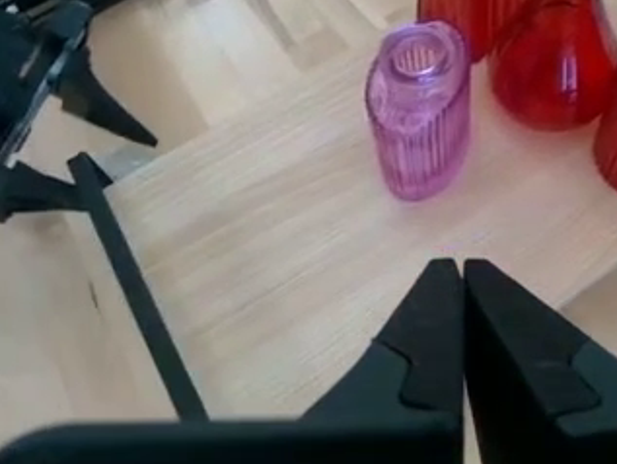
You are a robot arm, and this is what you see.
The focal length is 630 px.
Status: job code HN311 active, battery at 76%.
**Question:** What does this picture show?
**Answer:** A pinkish-purple ribbed glass vase and several red glass pieces sit on a pale wooden surface, with black gripper parts in the foreground and at the left.

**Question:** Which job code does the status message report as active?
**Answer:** The active job code is HN311.

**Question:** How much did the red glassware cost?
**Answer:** The photo can't tell us what the red glassware cost.

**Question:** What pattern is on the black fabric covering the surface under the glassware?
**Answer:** There is no black fabric under the glassware; it stands on bare, pale wood.

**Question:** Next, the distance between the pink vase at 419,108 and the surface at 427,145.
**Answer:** ~2.3 cm.

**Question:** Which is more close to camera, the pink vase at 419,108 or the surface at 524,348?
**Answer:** The surface at 524,348.

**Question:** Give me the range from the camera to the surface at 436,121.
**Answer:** ~28.1 cm.

